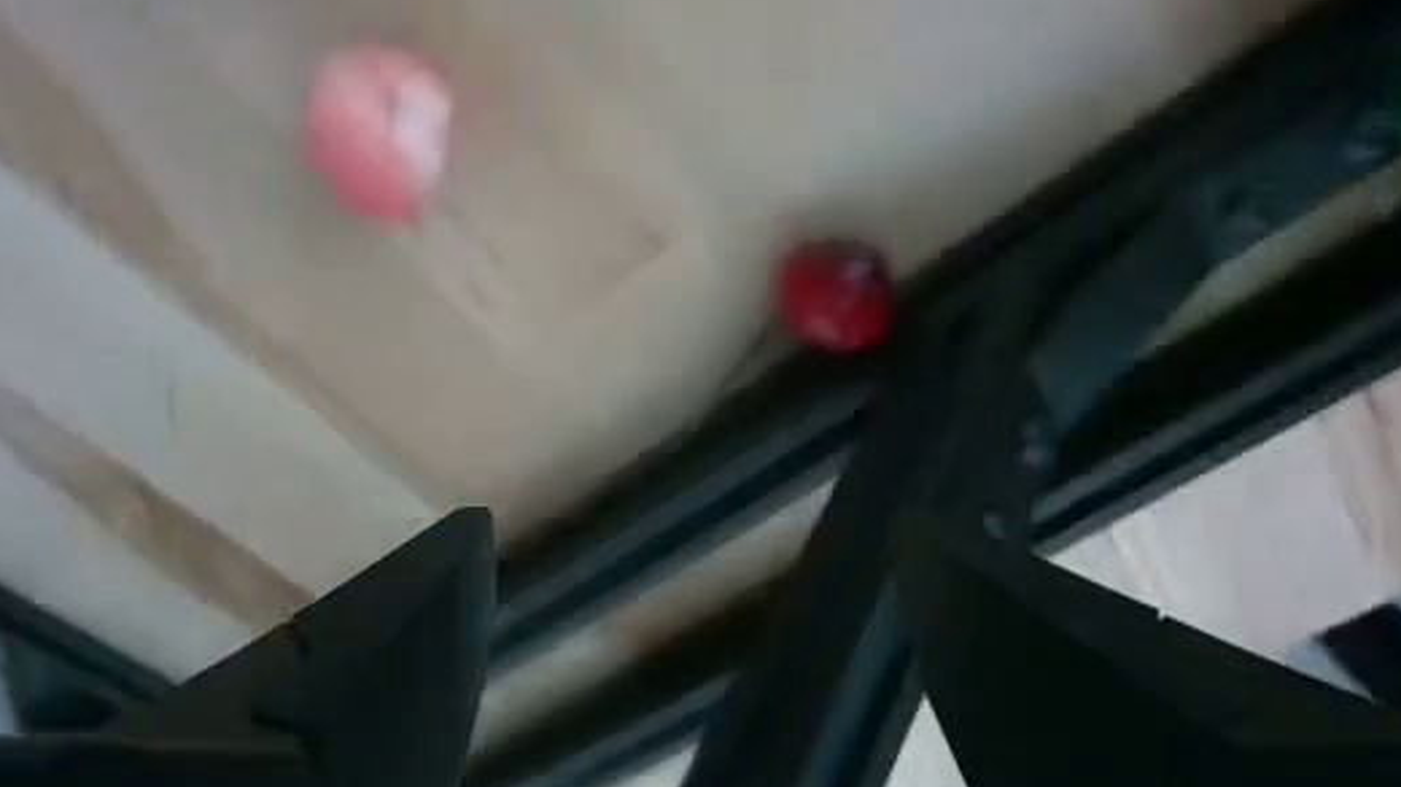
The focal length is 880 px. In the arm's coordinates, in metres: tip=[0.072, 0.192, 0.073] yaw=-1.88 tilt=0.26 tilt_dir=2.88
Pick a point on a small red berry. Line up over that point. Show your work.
Small red berry: at (833, 295)
Going straight down, the gripper lands at: (683, 246)
Gap right in the image ≈ 0.028 m
Gap up in the image ≈ -0.003 m
Image right, in the arm's axes = (cos(yaw), sin(yaw)) = (cos(-1.88), sin(-1.88)) = (-0.304, -0.953)
Image up, in the arm's axes = (-sin(yaw), cos(yaw)) = (0.953, -0.304)
Move = gap right · image right + gap up · image up = 0.028 · (-0.304, -0.953) + (-0.003) · (0.953, -0.304) = (-0.011, -0.026) m
Goal = tip + move = (0.072, 0.192) + (-0.011, -0.026) = (0.061, 0.166) m
Distance to move = √((-0.011)² + (-0.026)²) = 0.028 m
Lined up before the move (within 0.02 m)? 0.028 ≥ 0.02, so no
